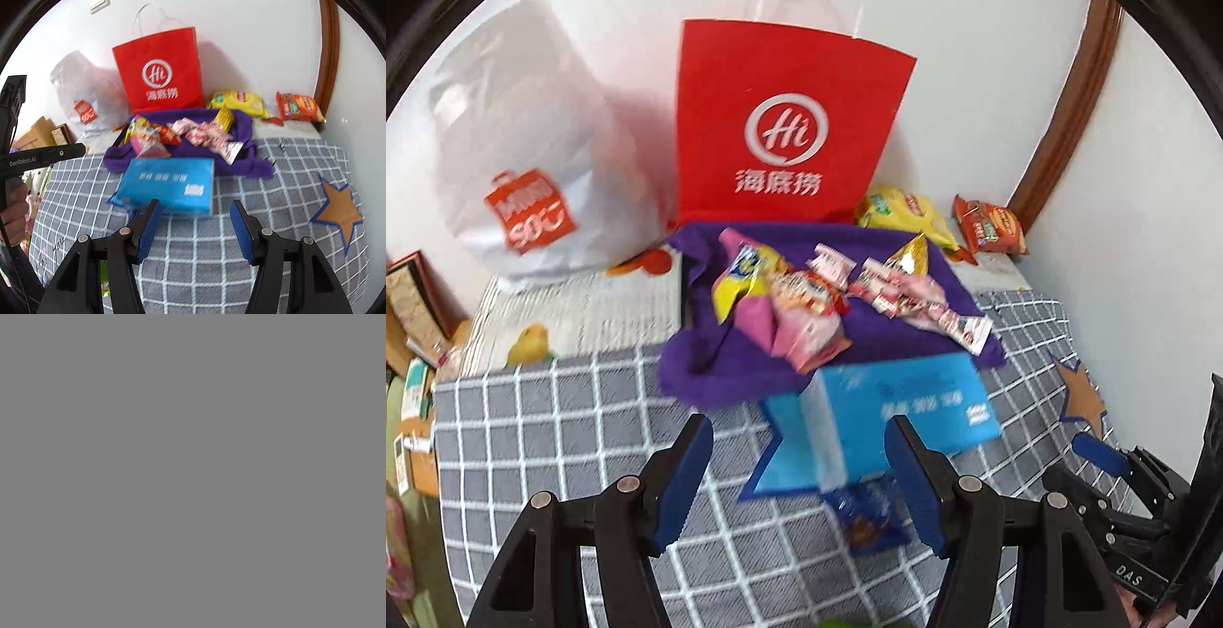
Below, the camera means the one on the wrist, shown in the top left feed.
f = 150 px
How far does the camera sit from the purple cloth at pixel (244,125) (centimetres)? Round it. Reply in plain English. The depth of the purple cloth at pixel (244,125) is 34cm.
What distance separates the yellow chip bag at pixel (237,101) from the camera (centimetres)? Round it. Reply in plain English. In this image, the depth of the yellow chip bag at pixel (237,101) is roughly 41cm.
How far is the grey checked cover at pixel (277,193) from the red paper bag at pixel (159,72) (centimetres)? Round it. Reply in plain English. Taking depth into account, the grey checked cover at pixel (277,193) and the red paper bag at pixel (159,72) are 40cm apart.
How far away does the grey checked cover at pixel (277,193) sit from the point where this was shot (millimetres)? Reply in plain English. Seen from the camera, the grey checked cover at pixel (277,193) lies at a depth of 244mm.
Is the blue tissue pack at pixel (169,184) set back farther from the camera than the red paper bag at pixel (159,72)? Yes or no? no
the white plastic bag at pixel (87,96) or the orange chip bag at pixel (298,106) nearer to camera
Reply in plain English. Of the white plastic bag at pixel (87,96) and the orange chip bag at pixel (298,106), the shallower in depth is the white plastic bag.
